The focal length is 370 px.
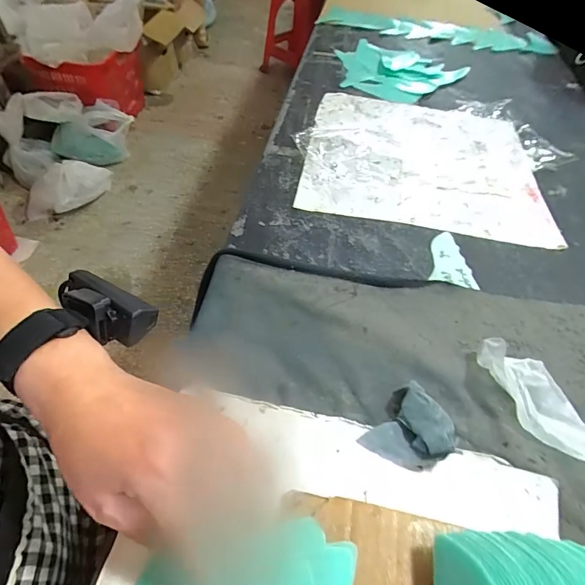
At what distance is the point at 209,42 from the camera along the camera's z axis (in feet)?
7.859

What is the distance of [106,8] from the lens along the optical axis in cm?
183.3

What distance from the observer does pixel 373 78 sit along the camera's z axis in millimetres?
698

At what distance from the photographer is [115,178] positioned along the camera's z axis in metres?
1.536

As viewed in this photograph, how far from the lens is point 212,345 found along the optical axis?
13.76 inches

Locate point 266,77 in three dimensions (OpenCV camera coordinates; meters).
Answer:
(-0.153, -1.280, 2.203)

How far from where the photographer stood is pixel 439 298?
14.97 inches

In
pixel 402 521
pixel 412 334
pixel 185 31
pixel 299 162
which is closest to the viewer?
pixel 402 521

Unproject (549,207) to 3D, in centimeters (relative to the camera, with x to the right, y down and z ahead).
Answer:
(35.4, -11.8, 51.0)

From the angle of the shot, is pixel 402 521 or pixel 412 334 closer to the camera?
pixel 402 521

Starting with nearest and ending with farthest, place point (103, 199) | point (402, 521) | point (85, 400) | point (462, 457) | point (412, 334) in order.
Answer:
point (85, 400), point (402, 521), point (462, 457), point (412, 334), point (103, 199)

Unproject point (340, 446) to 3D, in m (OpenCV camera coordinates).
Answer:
(0.038, 0.122, 0.292)

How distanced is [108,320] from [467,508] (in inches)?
11.87

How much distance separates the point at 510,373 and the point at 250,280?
0.852 ft

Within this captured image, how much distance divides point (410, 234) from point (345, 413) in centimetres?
23.5

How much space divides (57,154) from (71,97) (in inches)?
9.24

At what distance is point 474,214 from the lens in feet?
1.536

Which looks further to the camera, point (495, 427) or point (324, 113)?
point (324, 113)

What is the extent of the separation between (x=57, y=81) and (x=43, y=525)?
5.912 ft

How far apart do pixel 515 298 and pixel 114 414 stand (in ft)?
1.282

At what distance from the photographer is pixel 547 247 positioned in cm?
44.6

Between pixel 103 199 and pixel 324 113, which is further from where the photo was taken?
pixel 103 199

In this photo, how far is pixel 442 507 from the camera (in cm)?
27.6
